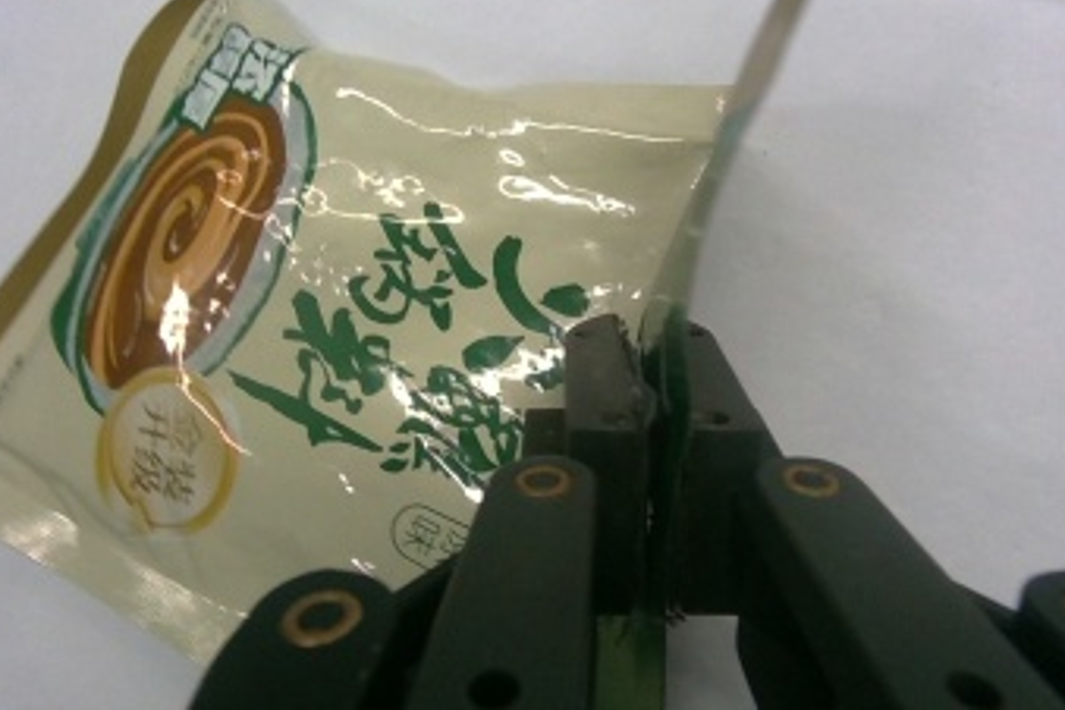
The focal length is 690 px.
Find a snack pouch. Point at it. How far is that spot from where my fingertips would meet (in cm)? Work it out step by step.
Where the fingertips would meet: pixel (627, 372), depth ≈ 11.2 cm
Snack pouch: pixel (350, 230), depth ≈ 12.3 cm
Forward = object depth − fingertip depth = 12.3 − 11.2 = 1.1 cm
Right of the fingertips ≈ -4.9 cm
Down from the fingertips ≈ -2.5 cm
Straight-line distance = √(forward² + right² + down²) = √(1.1² + (-4.9)² + (-2.5)²) = 5.6 cm
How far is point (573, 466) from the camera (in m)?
0.07
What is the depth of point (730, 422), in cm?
7.7
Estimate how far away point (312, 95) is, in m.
0.13
